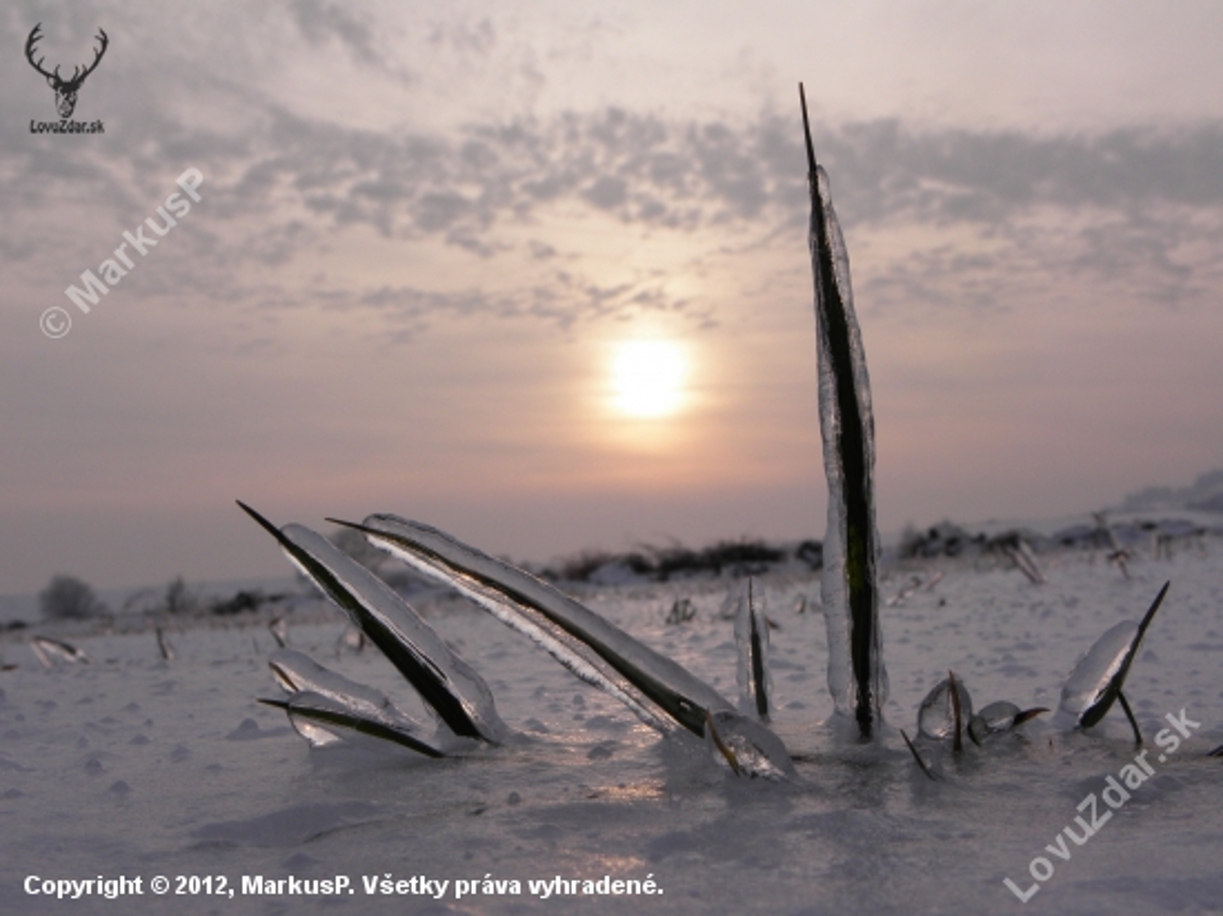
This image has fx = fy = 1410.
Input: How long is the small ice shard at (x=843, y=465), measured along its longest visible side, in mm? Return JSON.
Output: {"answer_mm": 120}
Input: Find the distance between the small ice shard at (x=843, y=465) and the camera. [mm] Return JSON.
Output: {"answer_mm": 258}
